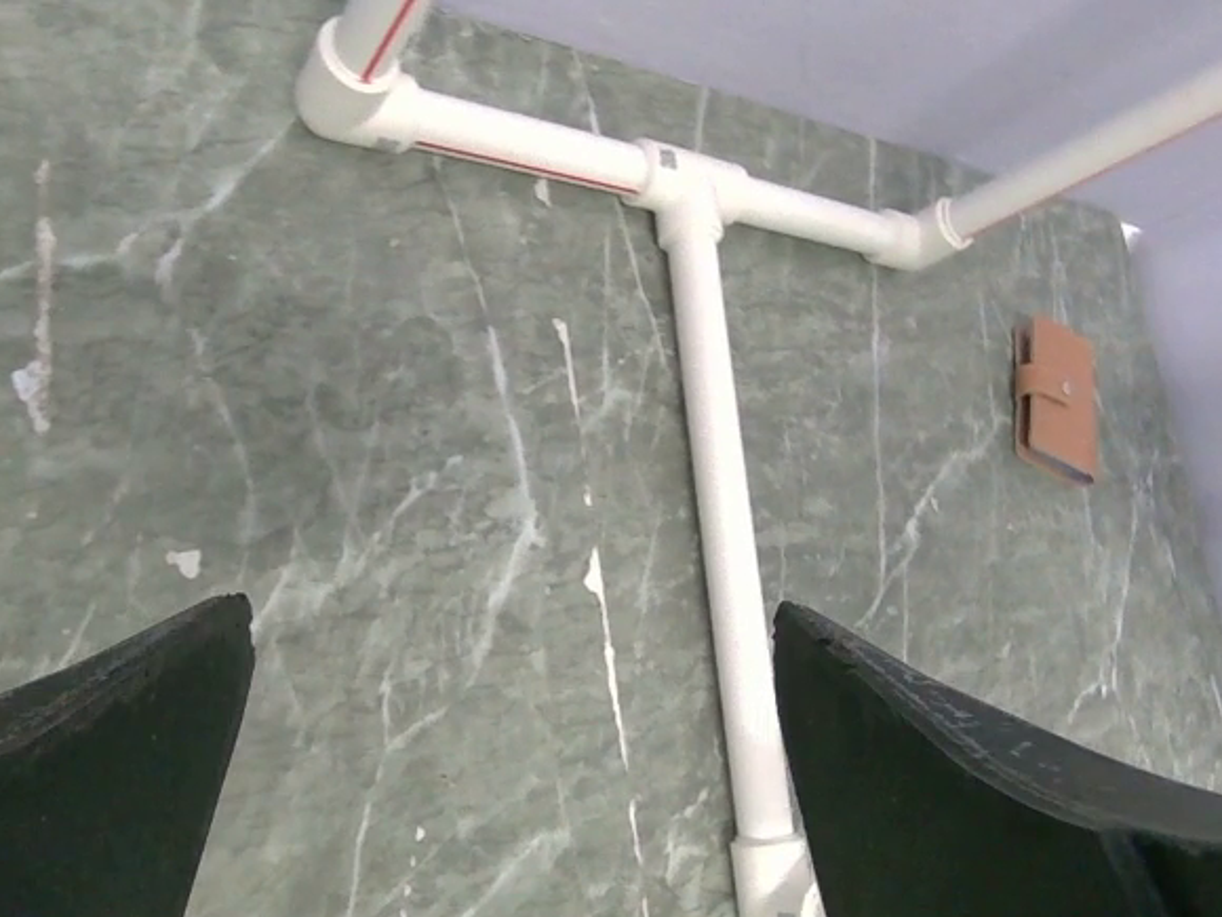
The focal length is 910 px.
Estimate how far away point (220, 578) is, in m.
0.335
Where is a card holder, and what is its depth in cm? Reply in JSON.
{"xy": [1052, 353], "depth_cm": 63.7}
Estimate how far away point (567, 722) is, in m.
0.396
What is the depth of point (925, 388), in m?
0.584
